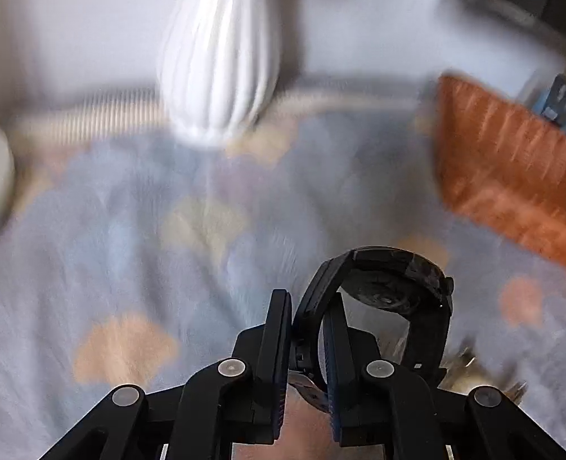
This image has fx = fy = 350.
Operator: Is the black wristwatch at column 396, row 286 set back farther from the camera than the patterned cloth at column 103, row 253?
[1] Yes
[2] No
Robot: 2
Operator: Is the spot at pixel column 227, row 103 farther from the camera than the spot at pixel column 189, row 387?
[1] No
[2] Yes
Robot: 2
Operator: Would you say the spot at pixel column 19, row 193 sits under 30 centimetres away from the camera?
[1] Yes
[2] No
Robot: 1
